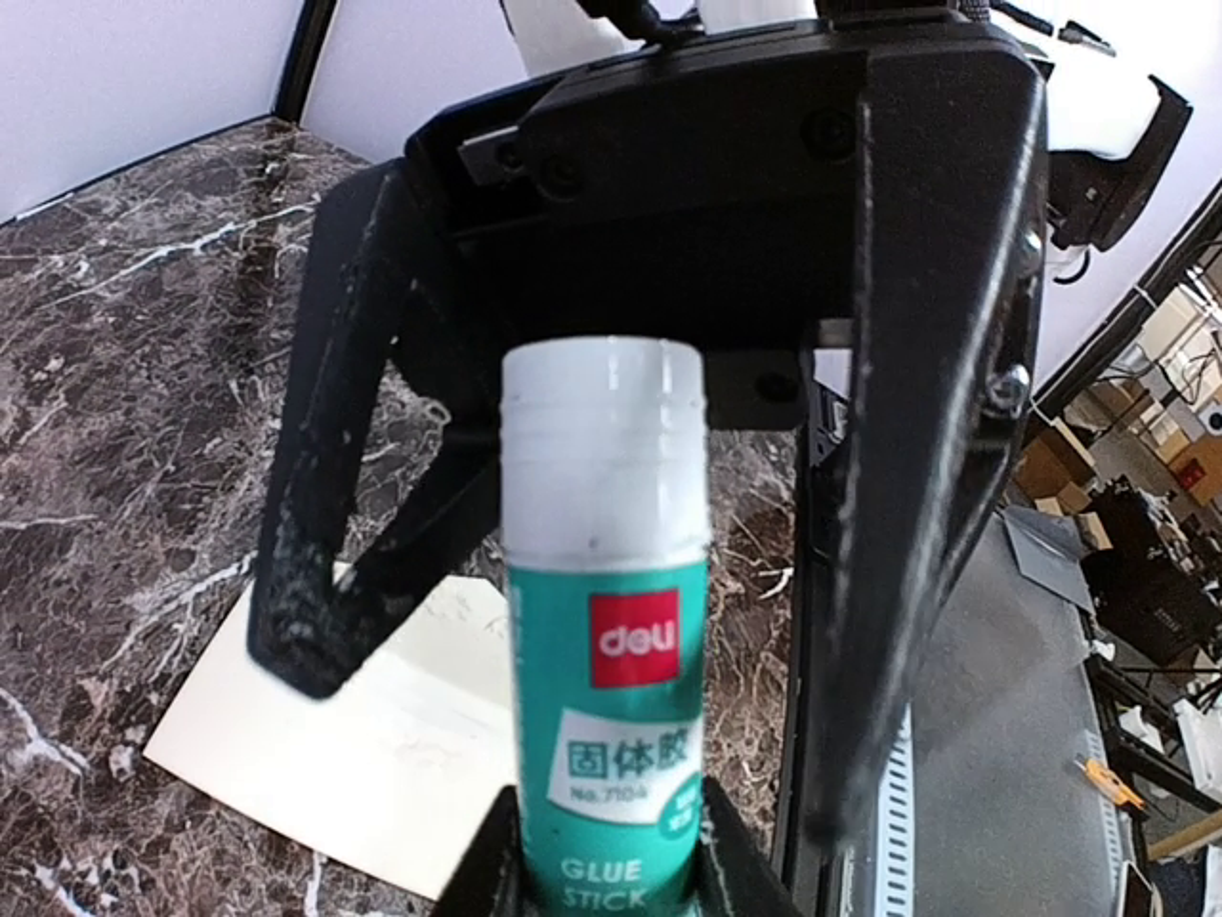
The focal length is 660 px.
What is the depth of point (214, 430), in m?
0.35
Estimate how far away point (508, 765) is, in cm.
30.3
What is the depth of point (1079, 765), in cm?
51.3
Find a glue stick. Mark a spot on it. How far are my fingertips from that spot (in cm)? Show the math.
Where the fingertips would meet: pixel (611, 809), depth ≈ 9.2 cm
Glue stick: pixel (604, 457), depth ≈ 6.5 cm
Ahead = object depth - fingertip depth = 6.5 - 9.2 = -2.7 cm
Right of the fingertips ≈ -0.2 cm
Down from the fingertips ≈ -5.4 cm
Distance = sqrt(ahead^2 + right^2 + down^2) = sqrt((-2.7)^2 + (-0.2)^2 + (-5.4)^2) = 6.0 cm
